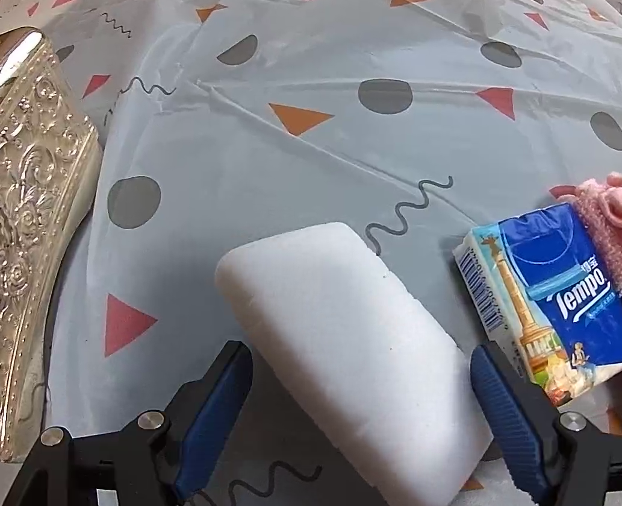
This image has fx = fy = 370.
The point at <597, 284> sits 0.11 meters from the camera.
The image puts the point at <123, 253> at a depth of 0.16 meters.
Straight-line distance, the point at <168, 9> to the point at <597, 284>: 0.35 meters.
